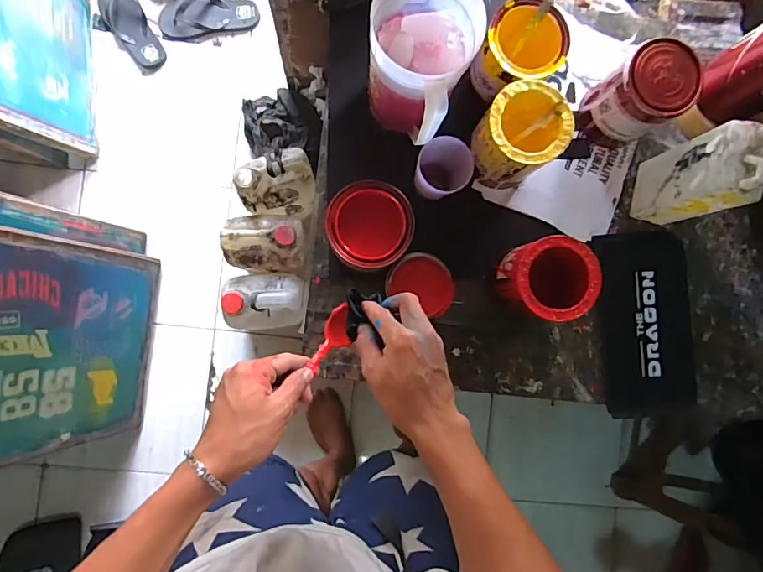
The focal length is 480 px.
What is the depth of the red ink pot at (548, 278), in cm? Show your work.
Edge pixels: (495, 278), (602, 278)
Real span ≈ 15.4 cm
Span in pixels = 602 - 495 = 107 px
Depth = focal length · real span / span in pixels = 480 · 15.4 / 107 = 69.1 cm
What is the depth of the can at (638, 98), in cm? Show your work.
Edge pixels: (593, 144), (694, 52)
Real span ≈ 20.4 cm
Span in pixels = √((694 - 593)² + (144 - 52)²) = 137 px
Depth = focal length · real span / span in pixels = 480 · 20.4 / 137 = 71.5 cm
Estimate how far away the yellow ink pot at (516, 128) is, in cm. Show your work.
Edge pixels: (517, 80), (517, 186)
Real span ≈ 15.4 cm
Span in pixels = 186 - 80 = 106 px
Depth = focal length · real span / span in pixels = 480 · 15.4 / 106 = 69.7 cm
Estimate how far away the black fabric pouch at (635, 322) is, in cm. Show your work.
Edge pixels: (634, 231), (653, 415)
Real span ≈ 29.7 cm
Span in pixels = √((653 - 634)² + (415 - 231)²) = 185 px
Depth = focal length · real span / span in pixels = 480 · 29.7 / 185 = 77.1 cm
